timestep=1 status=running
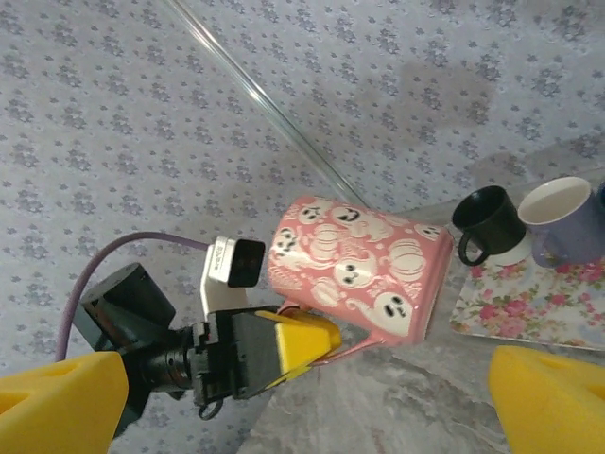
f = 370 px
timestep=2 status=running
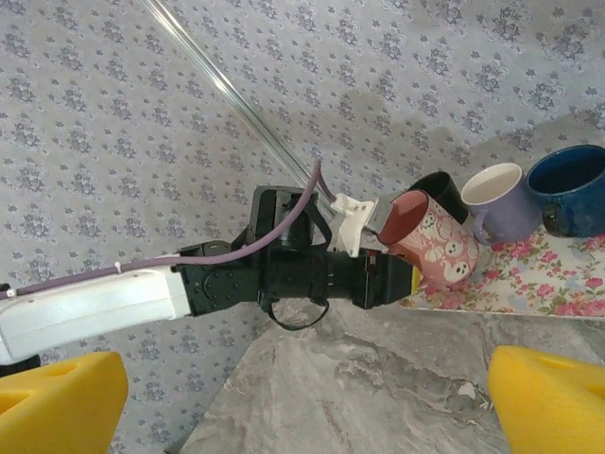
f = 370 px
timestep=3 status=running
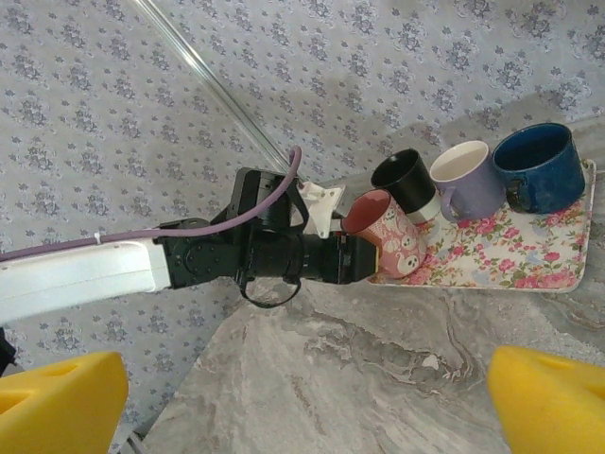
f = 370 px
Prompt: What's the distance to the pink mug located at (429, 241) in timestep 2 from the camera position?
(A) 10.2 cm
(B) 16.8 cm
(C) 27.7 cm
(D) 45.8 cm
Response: D

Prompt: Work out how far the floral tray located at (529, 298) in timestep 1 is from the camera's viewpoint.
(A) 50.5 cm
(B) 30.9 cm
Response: A

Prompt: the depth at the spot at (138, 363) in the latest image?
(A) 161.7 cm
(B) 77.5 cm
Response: B

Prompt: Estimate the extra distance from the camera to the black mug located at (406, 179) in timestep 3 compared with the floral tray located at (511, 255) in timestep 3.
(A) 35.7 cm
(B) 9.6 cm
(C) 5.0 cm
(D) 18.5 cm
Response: B

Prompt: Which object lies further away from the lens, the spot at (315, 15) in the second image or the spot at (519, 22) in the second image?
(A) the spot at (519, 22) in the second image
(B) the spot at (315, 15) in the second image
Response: B

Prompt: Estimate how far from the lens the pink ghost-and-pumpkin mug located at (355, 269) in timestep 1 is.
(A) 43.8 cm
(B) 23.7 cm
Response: B

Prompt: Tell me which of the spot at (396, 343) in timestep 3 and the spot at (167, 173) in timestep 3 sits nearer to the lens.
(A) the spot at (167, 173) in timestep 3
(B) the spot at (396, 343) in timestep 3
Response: B

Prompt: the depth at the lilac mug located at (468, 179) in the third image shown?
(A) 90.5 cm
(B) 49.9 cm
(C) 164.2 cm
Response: B

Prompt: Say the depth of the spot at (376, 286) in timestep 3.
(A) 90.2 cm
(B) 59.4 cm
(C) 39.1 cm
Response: B

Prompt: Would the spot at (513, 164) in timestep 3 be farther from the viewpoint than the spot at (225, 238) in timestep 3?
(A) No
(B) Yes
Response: B

